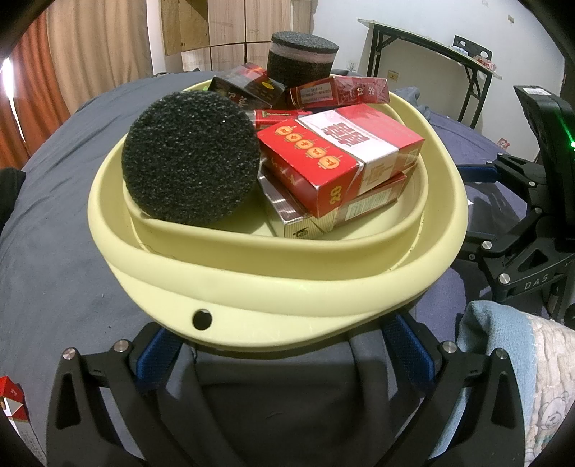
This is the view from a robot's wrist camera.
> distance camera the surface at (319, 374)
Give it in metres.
Roughly 0.085 metres from the viewpoint.
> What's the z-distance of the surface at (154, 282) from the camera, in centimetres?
6.4 centimetres, roughly.
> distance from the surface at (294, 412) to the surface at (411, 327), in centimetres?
I get 6.4 centimetres.
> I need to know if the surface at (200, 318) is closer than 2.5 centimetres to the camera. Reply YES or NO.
NO
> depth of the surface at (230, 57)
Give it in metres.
About 1.247 metres.
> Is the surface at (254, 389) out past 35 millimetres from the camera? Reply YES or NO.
YES
